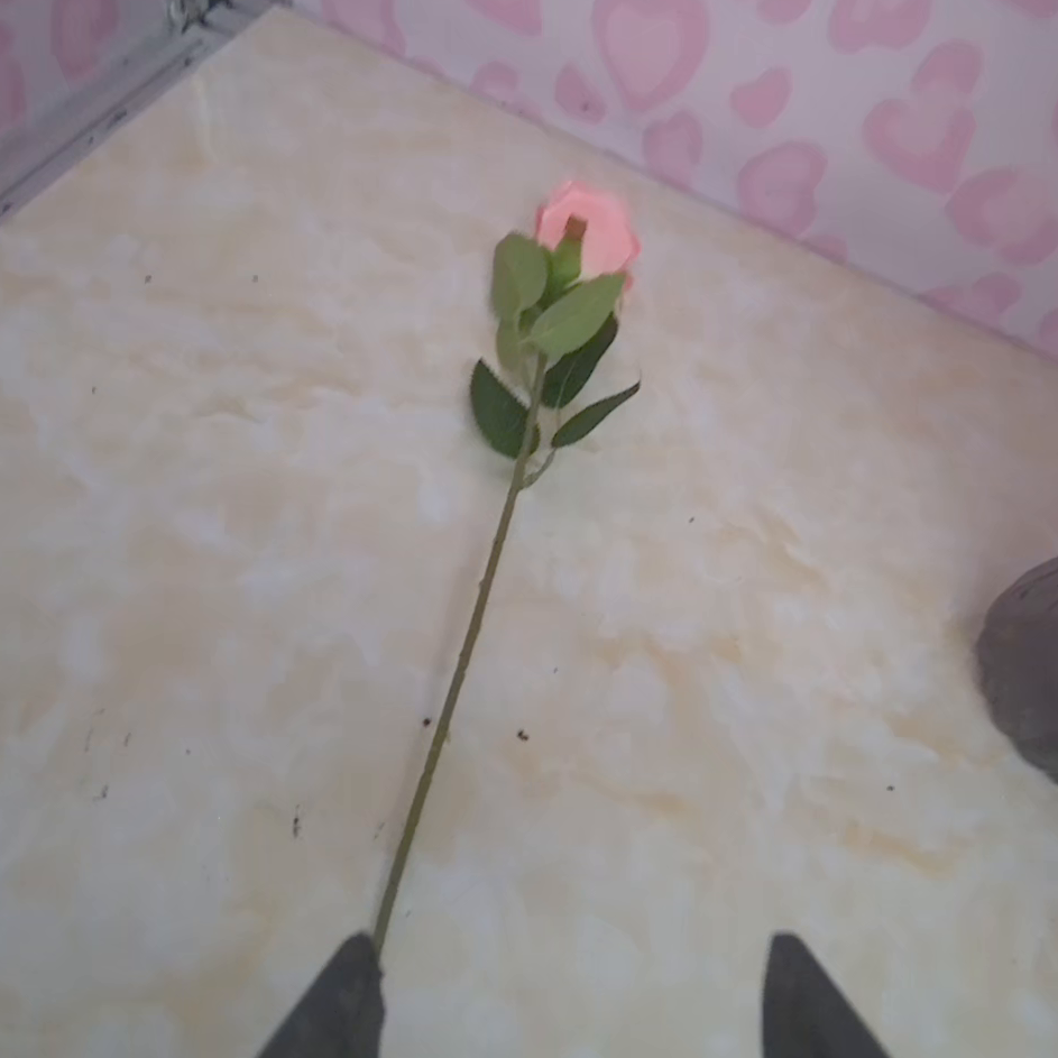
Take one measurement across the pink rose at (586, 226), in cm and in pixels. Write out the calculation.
True size ~ 5.0 cm
Opposite edges: (551, 197), (631, 264)
Size in pixels = sqrt((631 - 551)**2 + (264 - 197)**2) = 104 px
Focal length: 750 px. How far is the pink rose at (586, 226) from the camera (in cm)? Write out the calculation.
Depth = focal length * true size / size in pixels = 750 * 5.0 / 104 = 36.1 cm
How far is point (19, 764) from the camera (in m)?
0.235
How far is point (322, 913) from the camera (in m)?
0.237
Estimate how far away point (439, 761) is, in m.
0.269
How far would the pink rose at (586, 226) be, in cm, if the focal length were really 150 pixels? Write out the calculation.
Depth = focal length * true size / size in pixels = 150 * 5.0 / 104 = 7.2 cm
